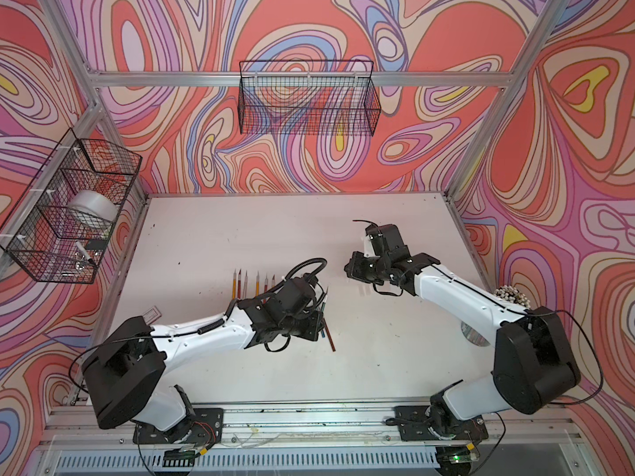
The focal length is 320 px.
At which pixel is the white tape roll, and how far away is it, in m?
(88, 206), 0.754 m
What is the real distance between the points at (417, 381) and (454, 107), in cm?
81.3
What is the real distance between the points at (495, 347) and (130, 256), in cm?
101.7
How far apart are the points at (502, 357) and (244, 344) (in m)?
0.396
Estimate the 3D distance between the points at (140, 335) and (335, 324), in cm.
57.8
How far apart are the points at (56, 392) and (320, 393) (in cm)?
64.4
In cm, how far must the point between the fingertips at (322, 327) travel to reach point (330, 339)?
9.0
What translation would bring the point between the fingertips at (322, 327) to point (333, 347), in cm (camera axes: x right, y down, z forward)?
3.6, 7.1, 5.3
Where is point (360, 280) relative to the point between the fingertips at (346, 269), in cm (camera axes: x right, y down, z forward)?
1.6, 1.4, -9.8
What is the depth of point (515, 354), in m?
0.432
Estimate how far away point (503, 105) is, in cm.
96.3
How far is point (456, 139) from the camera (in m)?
1.098
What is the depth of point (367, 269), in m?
0.771
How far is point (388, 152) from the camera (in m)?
1.140
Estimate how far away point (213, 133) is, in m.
1.077
